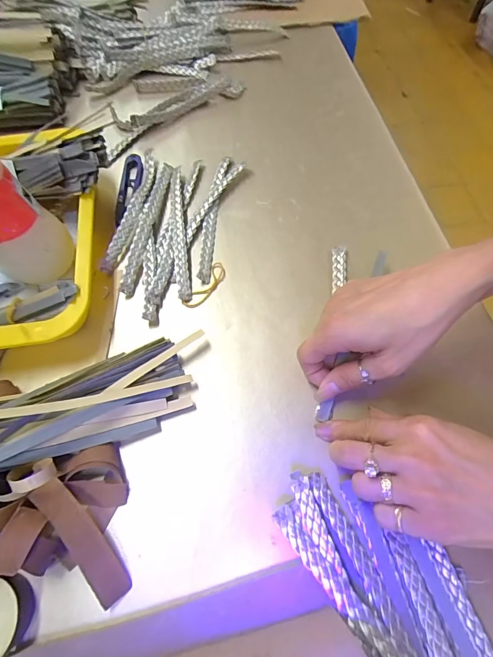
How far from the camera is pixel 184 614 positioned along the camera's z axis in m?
0.227

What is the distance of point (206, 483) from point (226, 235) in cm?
23.6

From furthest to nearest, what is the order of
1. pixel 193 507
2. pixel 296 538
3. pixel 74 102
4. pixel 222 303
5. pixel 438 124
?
pixel 438 124 → pixel 74 102 → pixel 222 303 → pixel 193 507 → pixel 296 538

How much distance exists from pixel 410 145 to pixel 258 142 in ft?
5.082

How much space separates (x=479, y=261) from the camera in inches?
9.35

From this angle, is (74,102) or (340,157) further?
(74,102)

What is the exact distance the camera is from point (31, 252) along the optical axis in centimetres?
31.2

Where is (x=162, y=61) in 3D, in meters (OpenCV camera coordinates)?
(-0.114, -0.363, 0.496)

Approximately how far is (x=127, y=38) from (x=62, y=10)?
93mm

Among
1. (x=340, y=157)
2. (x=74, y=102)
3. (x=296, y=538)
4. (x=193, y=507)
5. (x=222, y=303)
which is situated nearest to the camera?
(x=296, y=538)

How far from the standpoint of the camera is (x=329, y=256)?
1.191 feet

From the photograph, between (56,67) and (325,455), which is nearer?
(325,455)

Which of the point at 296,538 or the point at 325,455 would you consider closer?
the point at 296,538

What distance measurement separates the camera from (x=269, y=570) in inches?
9.46

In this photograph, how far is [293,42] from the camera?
0.538m

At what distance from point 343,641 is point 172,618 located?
0.104m

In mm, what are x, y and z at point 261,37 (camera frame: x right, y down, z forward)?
(22, -430, 539)

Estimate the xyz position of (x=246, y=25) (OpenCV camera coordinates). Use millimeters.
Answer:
(0, -433, 521)

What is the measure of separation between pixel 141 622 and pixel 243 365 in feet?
0.602

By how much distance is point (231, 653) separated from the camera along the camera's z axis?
0.204 m

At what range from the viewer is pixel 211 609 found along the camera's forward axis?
9.00 inches

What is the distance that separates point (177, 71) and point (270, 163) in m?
0.219

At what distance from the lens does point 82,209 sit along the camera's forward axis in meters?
0.337
